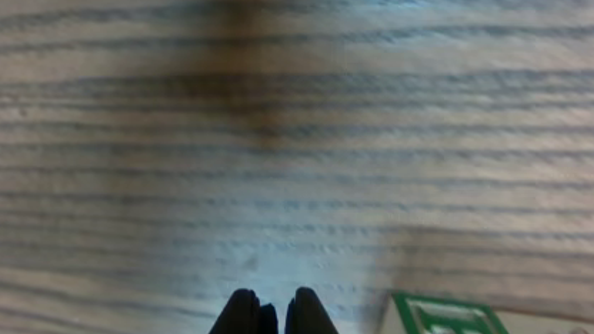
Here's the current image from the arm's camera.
Which is further off, the spot at (300,321) or the spot at (116,307)?
Answer: spot at (116,307)
Which is further off, the spot at (267,169) or the spot at (310,317)?
Answer: spot at (267,169)
What's the depth of the spot at (99,162) in this frame (inches)?
Answer: 4.8
How far into the scene is the spot at (460,137), counting from the camera (inches)?
Answer: 4.9
Find the depth of the spot at (74,37). Answer in inches.
Answer: 4.4
